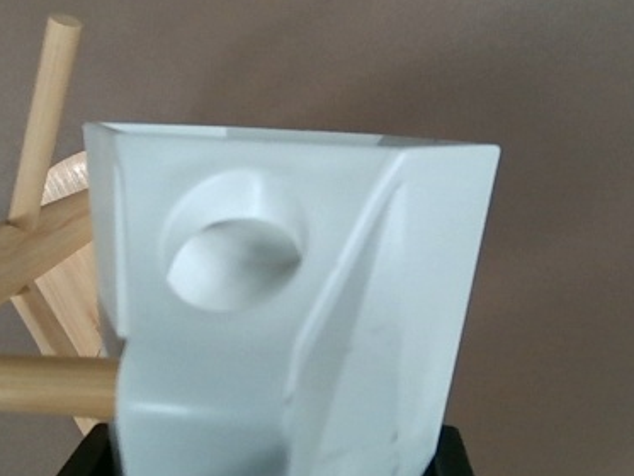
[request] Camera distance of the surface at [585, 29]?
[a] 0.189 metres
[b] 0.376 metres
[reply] b
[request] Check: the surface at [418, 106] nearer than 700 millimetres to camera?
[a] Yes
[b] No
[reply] a
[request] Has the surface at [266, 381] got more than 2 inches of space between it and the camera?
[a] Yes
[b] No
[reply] a
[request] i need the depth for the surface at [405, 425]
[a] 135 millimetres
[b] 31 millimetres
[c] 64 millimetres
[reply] a
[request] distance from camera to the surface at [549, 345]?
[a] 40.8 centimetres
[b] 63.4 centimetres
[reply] a
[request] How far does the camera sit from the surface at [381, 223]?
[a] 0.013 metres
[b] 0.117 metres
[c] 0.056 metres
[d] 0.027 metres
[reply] b
